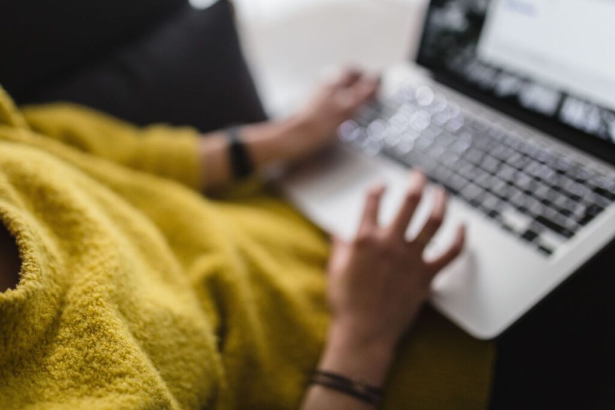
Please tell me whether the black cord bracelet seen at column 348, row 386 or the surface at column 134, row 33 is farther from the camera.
The surface at column 134, row 33
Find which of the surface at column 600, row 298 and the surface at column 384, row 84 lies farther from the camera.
The surface at column 384, row 84
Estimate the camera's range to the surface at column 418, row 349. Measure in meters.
0.614 meters
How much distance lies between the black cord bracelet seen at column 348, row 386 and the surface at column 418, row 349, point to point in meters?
0.079 meters
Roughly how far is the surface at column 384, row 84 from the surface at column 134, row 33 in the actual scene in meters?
0.304 meters
